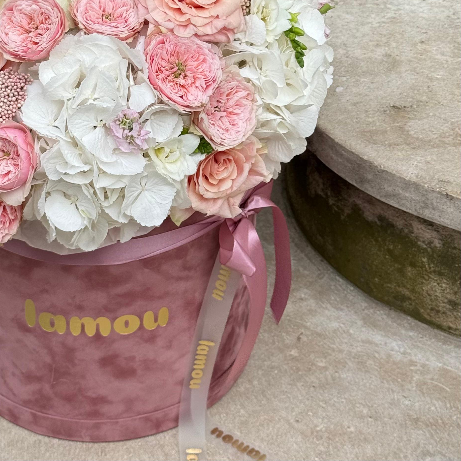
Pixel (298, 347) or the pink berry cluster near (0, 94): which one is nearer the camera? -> The pink berry cluster near (0, 94) is in front.
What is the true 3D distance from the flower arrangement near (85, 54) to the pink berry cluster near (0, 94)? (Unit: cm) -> Roughly 6.6 centimetres.
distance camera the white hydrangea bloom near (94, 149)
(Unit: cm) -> Roughly 79.0 centimetres.
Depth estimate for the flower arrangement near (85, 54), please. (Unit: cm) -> Depth: 80.3 centimetres.
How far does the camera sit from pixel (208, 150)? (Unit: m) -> 0.827 metres or so.
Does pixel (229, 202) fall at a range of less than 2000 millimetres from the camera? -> Yes.
